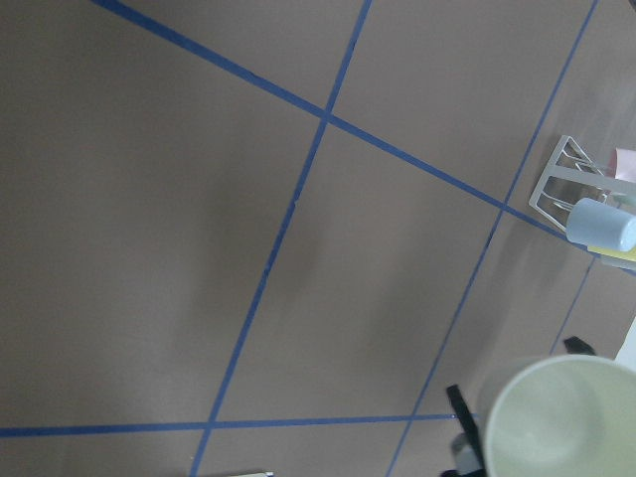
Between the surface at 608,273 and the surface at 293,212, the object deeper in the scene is the surface at 608,273.
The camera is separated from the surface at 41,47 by 36 centimeters.
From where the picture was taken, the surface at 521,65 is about 67 centimeters away.
